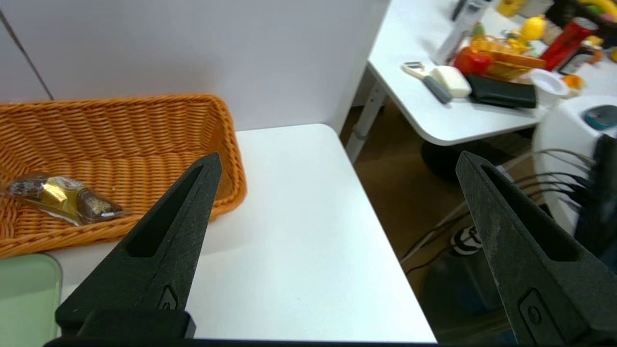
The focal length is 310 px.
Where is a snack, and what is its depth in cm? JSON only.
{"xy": [60, 198], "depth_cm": 35.5}
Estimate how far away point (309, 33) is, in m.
0.42
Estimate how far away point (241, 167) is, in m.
0.38
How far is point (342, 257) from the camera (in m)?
0.43
